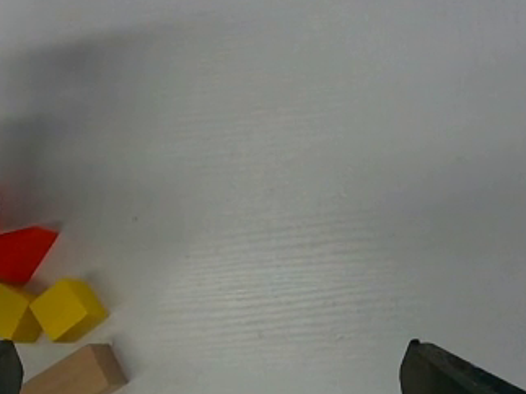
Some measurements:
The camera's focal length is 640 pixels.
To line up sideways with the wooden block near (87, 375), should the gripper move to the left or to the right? Left
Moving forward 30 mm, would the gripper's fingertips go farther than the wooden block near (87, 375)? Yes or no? No
